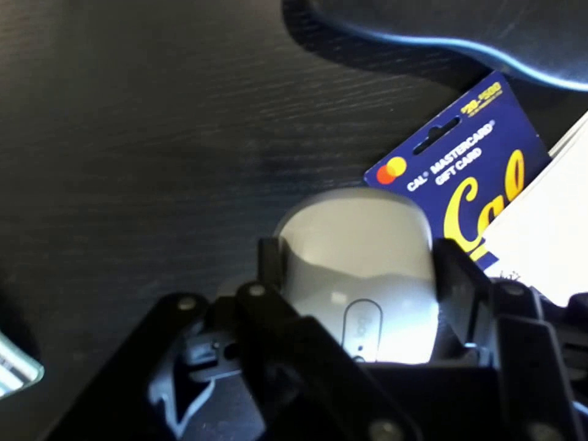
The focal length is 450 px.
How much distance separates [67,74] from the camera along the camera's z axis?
0.23m

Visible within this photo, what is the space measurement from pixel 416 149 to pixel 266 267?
15.4 cm

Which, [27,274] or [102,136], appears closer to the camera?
[102,136]

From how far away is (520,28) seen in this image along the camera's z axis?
0.669ft

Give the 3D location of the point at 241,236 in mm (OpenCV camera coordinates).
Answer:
(-32, 10, 272)

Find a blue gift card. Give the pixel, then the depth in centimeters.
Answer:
[458,165], 26.6 centimeters

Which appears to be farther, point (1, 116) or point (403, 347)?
point (1, 116)

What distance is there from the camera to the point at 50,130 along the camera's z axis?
23.8 centimetres

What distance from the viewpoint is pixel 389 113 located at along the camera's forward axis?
0.26m

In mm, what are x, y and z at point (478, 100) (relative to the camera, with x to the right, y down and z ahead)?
(102, -67, 254)

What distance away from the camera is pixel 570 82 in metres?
0.22

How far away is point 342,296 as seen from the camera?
15.5 centimetres

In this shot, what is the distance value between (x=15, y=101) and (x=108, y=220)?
7.8cm

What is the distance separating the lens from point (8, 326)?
0.910 feet

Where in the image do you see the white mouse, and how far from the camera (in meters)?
[360,270], 0.155 meters

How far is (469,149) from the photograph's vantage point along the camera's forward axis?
263mm

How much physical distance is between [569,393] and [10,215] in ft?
0.90

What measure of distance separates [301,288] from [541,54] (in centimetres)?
15.9

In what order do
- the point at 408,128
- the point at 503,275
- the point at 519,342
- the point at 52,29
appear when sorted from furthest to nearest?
the point at 503,275, the point at 408,128, the point at 52,29, the point at 519,342
